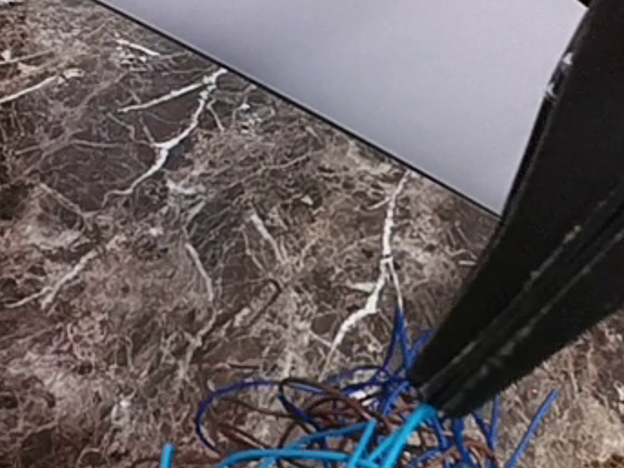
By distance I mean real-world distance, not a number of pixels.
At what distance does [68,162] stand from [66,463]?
19.4 cm

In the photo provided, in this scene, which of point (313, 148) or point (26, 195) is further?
point (313, 148)

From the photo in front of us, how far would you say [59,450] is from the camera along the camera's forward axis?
0.801 feet

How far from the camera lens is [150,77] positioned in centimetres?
46.3

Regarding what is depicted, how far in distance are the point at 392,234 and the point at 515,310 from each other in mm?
331

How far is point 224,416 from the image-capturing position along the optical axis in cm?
28.5

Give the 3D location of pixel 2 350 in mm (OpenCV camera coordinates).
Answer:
(-147, 53, 267)

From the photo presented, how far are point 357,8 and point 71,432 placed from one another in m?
0.408

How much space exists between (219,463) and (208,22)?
0.436m

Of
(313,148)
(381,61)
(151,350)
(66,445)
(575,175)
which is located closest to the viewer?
(575,175)

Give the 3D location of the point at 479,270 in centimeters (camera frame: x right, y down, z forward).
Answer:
(2.7, 0.6, 9.7)

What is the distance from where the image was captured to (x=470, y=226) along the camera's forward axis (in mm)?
465

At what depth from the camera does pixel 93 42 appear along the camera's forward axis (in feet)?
1.541

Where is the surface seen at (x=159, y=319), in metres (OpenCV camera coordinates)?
(-0.079, 0.043, 0.312)

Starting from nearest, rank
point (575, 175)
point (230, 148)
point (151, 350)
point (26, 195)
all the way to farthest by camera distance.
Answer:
point (575, 175)
point (151, 350)
point (26, 195)
point (230, 148)

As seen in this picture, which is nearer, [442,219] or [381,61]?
[442,219]

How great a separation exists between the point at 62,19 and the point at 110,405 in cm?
35.4

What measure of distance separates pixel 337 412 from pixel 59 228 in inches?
7.12

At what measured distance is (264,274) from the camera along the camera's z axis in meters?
0.360

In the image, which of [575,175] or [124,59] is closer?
[575,175]

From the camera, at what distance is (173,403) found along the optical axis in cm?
28.1

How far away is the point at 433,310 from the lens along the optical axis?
38.4cm

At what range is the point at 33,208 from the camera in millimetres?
333
